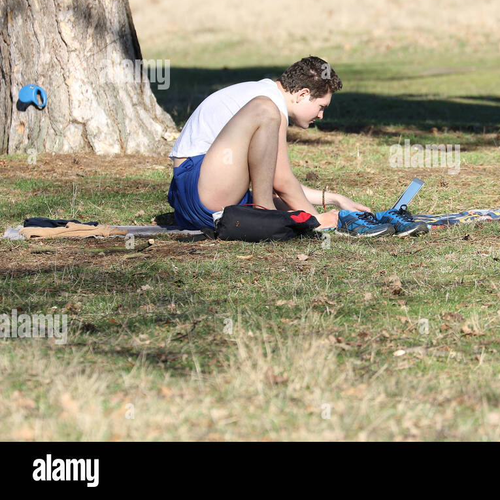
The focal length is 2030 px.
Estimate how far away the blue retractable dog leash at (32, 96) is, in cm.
1990.6
